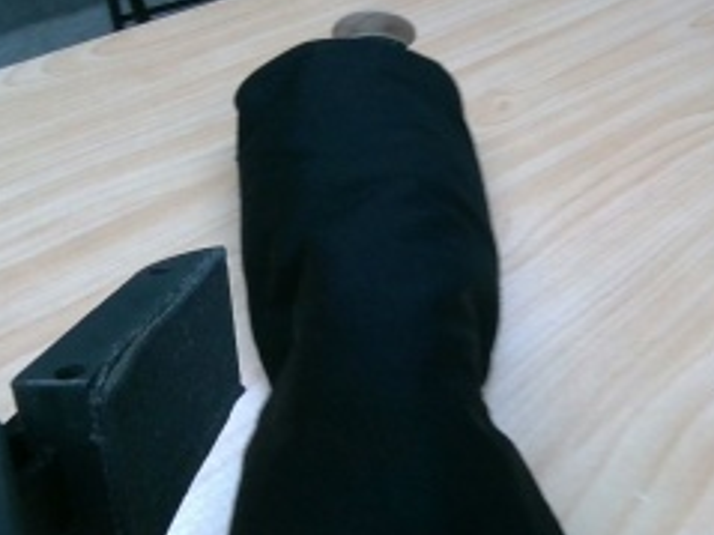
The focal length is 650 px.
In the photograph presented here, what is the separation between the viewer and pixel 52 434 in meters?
0.07

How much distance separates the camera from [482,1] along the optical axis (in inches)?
16.21

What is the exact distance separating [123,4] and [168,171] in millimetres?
1316

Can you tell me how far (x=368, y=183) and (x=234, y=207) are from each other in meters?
0.11

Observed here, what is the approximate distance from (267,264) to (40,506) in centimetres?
15.1

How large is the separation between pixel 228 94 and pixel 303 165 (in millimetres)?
149

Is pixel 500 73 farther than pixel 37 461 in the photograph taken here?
Yes

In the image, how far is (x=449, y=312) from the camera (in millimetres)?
183

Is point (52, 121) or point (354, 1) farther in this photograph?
point (354, 1)

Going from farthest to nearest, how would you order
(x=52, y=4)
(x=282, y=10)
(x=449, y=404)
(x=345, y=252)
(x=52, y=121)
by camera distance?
(x=52, y=4) > (x=282, y=10) > (x=52, y=121) > (x=345, y=252) > (x=449, y=404)

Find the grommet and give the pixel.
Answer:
[371, 25]

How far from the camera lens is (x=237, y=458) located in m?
0.22

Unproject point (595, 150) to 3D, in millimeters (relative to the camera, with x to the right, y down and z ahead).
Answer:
(121, -59, 318)

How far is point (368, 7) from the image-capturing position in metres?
0.41

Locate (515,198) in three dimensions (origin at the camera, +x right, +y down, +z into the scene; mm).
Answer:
(74, -32, 298)

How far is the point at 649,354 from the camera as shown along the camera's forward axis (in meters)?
0.24

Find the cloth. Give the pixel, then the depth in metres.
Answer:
(371, 282), 0.185 metres

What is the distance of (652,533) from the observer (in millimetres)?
198

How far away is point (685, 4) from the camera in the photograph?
0.41 metres
